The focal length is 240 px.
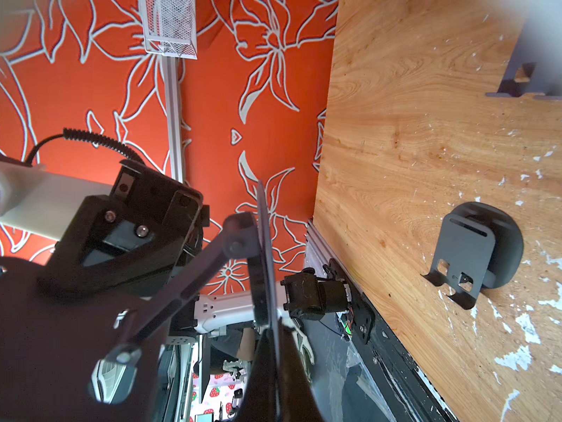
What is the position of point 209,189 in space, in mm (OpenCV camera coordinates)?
(-224, -65, 730)

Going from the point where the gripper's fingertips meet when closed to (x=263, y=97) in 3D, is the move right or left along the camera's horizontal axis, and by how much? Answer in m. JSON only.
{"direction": "left", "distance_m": 0.052}

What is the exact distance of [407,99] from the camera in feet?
1.189

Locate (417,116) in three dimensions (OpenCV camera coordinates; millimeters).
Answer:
(198, -129, 344)

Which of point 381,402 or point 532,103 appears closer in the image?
point 532,103

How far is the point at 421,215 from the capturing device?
338mm

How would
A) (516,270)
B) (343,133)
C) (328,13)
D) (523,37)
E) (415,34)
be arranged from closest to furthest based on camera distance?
(523,37) < (516,270) < (415,34) < (343,133) < (328,13)

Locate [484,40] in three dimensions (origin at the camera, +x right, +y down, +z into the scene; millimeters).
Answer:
(219, -170, 253)

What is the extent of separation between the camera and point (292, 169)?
76.0 centimetres

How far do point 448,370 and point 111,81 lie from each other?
0.858 metres

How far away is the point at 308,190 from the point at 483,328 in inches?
22.80

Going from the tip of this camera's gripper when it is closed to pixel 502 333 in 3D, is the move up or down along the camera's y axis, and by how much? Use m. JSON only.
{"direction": "down", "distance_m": 0.065}

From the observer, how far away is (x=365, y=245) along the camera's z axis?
1.567ft

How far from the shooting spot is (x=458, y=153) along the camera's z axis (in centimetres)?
28.3

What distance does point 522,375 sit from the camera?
22.6 cm

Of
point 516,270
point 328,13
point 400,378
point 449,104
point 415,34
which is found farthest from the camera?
point 328,13

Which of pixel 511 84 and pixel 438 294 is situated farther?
pixel 438 294

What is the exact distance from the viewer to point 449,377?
29.8 centimetres

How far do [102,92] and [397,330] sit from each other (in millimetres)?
821

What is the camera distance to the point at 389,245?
40.9 cm

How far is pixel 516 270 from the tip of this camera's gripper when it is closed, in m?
0.260

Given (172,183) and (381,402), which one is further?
(381,402)

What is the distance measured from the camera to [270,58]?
2.117 ft

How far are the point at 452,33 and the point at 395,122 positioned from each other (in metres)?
0.124

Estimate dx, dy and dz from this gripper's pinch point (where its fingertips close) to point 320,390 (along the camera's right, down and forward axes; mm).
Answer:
(116, 447, 618)

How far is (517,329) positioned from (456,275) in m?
0.061

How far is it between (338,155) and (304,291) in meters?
0.319
